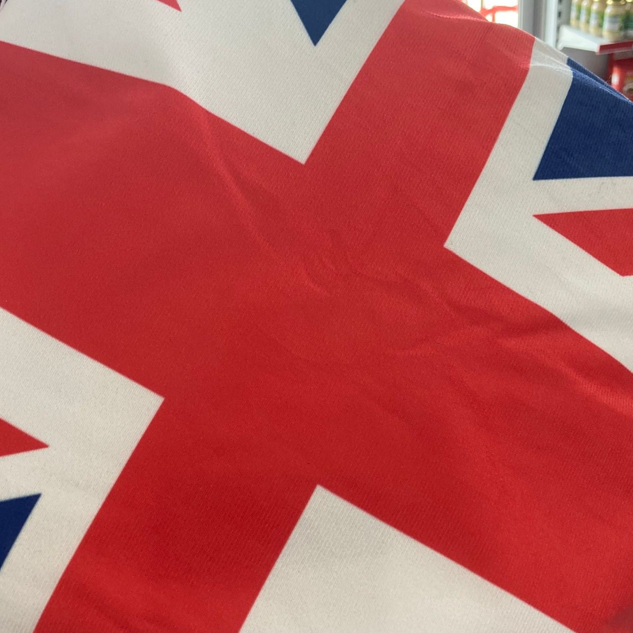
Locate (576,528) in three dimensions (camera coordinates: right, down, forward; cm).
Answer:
(20, 16, 60)

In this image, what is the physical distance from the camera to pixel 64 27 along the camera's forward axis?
0.73 metres

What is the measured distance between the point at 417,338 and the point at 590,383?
0.15m

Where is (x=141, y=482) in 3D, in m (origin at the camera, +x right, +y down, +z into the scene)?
(-0.13, 0.12, 0.57)

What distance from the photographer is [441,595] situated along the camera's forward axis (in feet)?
1.87

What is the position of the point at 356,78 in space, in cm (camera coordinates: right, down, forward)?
(4, -21, 71)

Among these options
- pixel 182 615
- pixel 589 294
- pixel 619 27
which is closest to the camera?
pixel 182 615

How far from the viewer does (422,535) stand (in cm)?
58

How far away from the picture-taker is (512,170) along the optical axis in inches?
27.2

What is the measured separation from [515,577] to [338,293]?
0.84 ft

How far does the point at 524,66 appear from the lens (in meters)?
0.73

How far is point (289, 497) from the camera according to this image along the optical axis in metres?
0.57

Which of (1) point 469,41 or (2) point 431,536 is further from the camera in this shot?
(1) point 469,41

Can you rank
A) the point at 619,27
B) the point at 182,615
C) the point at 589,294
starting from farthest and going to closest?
the point at 619,27 > the point at 589,294 > the point at 182,615

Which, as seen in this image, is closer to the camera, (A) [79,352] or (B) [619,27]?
(A) [79,352]

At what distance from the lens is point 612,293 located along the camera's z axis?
0.66m

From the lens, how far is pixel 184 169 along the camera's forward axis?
26.0 inches

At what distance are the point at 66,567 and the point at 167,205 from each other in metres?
0.29

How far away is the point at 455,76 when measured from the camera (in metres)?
0.72

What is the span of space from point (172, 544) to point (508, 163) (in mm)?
428

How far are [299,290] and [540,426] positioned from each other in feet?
0.72

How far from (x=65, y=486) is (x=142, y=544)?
2.8 inches
